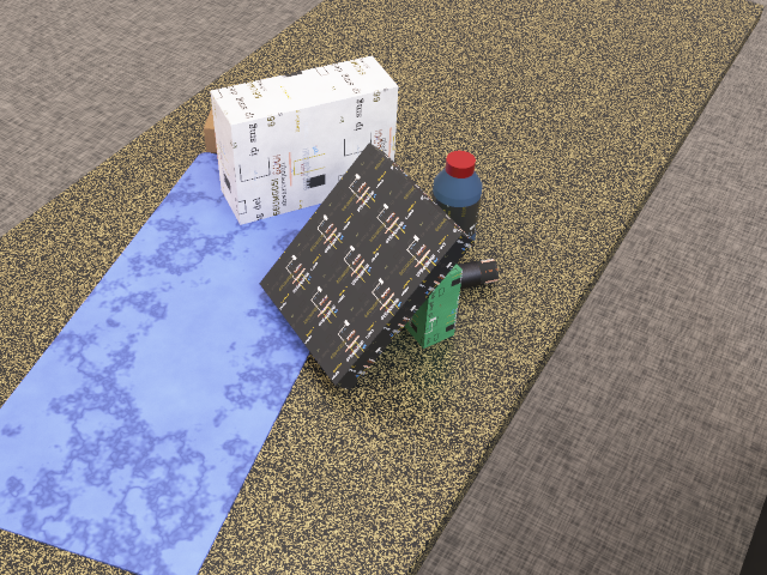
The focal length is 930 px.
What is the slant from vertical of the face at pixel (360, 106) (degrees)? 0
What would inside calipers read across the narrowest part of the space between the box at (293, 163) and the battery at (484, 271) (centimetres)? 16.0
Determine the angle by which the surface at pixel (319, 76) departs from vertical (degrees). 90
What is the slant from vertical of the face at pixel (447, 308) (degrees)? 0
